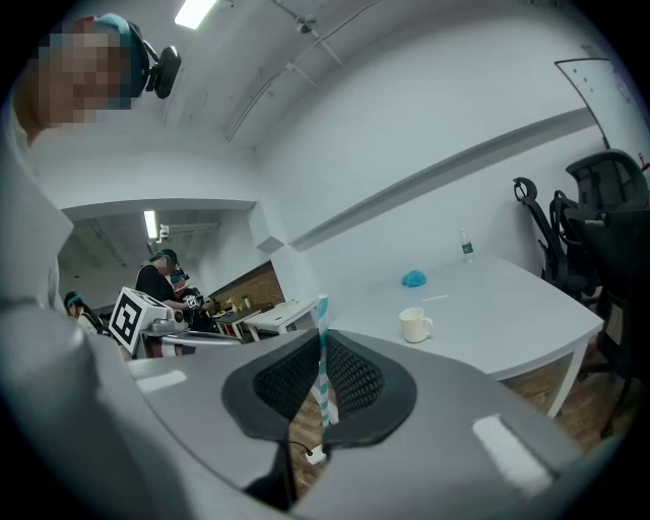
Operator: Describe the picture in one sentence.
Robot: A fisheye view of a white-walled room shows a dark gripper holding a striped stick in front of pale tables with a mug, a bottle and a blue item, with office chairs to the right and people wearing headgear to the left.
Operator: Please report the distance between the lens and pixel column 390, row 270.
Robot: about 1.38 metres
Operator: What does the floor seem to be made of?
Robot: Wood or wood-look planks
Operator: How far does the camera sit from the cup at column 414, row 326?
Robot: about 0.41 metres
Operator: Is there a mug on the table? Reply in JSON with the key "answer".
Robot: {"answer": "yes"}
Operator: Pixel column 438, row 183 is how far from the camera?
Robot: about 1.03 metres
